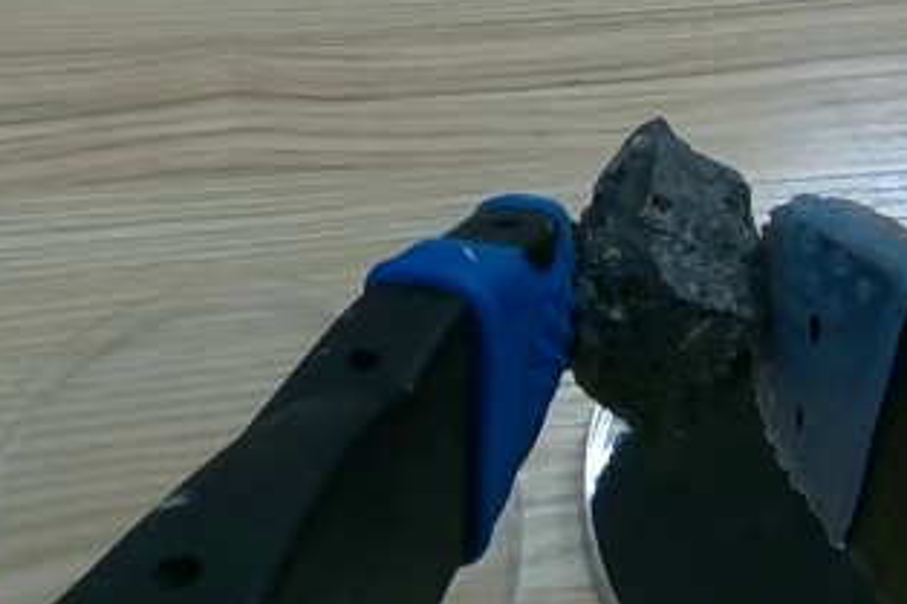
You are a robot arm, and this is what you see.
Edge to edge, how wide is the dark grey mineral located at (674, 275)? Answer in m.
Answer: My estimate is 0.022 m.
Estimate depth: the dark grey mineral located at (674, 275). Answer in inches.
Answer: About 5.1 in from the camera.
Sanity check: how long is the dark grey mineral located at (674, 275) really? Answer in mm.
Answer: Roughly 36 mm.
